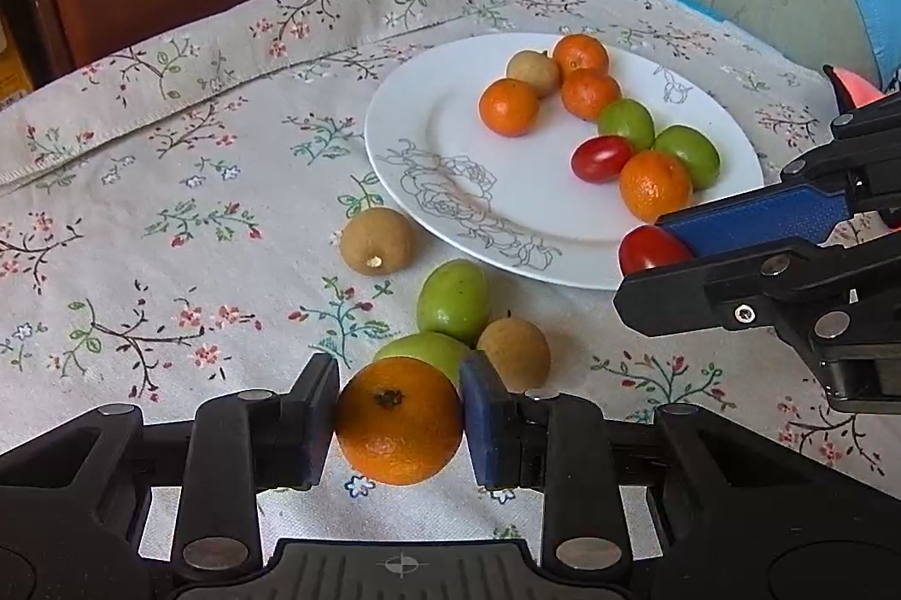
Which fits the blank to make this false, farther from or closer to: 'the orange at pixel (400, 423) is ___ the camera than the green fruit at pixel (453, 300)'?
Farther from
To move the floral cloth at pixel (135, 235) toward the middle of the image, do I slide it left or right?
Right
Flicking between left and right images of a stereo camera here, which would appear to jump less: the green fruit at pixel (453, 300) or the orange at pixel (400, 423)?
The green fruit
